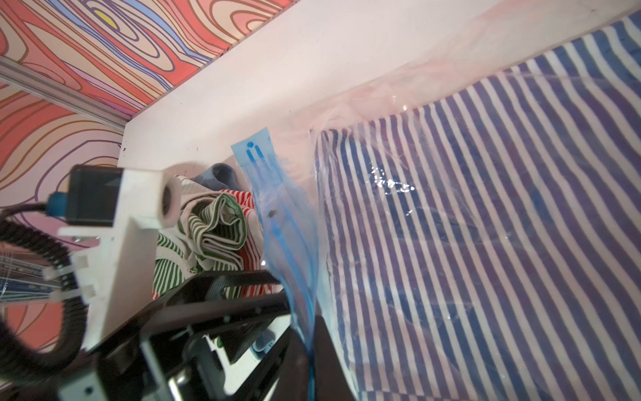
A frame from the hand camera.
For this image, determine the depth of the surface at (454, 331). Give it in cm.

16.0 cm.

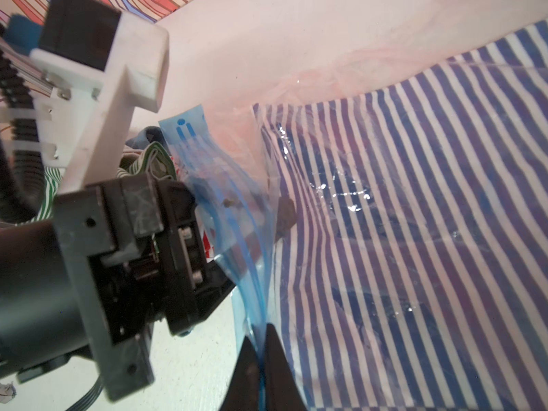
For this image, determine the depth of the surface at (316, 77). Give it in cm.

23.7 cm.

